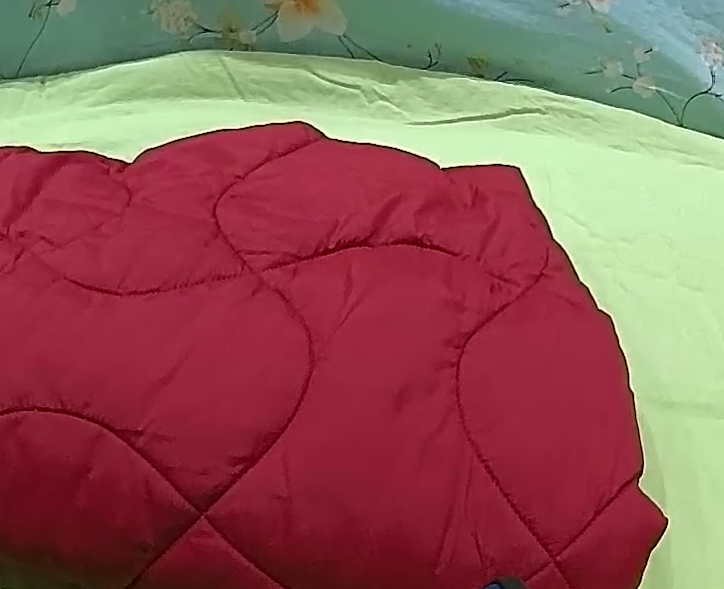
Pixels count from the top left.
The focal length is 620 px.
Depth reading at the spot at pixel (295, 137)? 0.423 m
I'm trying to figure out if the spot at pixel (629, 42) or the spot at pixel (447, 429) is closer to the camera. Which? The spot at pixel (447, 429)
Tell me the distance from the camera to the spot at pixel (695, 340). 0.412 m
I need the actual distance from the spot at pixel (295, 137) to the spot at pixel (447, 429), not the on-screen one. 0.259 m
